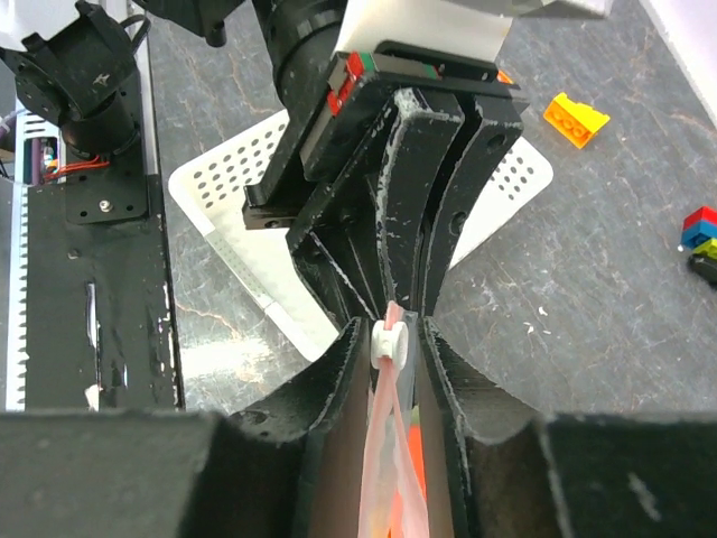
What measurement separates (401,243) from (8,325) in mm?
415

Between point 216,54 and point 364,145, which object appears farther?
point 216,54

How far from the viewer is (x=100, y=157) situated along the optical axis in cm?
49.1

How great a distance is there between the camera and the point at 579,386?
458 millimetres

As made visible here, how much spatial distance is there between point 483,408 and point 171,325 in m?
0.417

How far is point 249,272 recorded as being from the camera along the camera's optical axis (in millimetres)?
385

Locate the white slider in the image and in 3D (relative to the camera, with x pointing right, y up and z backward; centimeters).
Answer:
(388, 343), at (1.0, -2.4, -15.7)

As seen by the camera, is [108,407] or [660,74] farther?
[660,74]

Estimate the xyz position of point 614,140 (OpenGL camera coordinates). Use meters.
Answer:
(0.325, 0.163, -0.588)

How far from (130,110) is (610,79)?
594 mm

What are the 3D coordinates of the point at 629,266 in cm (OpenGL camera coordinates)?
(30.3, 0.3, -51.7)

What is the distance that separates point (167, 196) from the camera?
0.499m

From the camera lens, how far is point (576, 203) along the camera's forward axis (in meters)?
0.544

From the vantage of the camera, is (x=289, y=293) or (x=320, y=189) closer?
(x=320, y=189)

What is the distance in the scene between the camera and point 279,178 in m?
0.183

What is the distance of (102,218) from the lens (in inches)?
18.55

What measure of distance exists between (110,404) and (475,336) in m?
0.328

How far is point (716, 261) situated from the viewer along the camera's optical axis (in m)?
0.503
